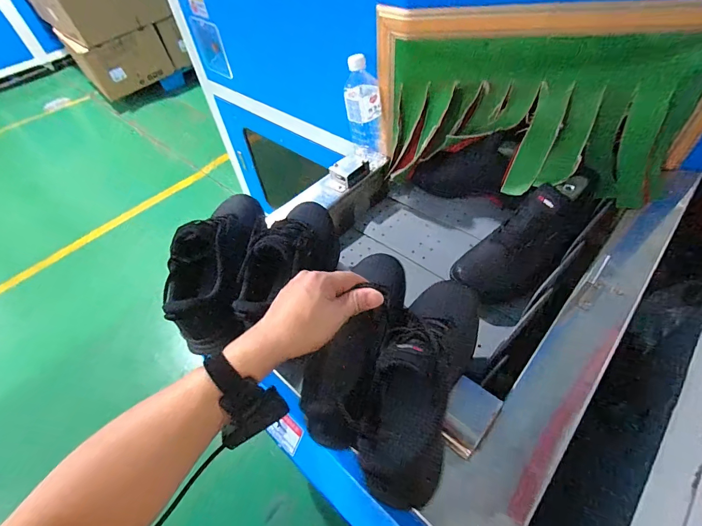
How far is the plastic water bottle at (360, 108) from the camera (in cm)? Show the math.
Edges: (358, 53), (368, 151)
Physical span ≈ 20.3 cm
Span in the image = √((368 − 358)² + (151 − 53)²) = 99 px
Focal length ≈ 360 px
Distance = focal length × physical span ÷ span in the image = 360 × 20.3 ÷ 99 = 73.8 cm
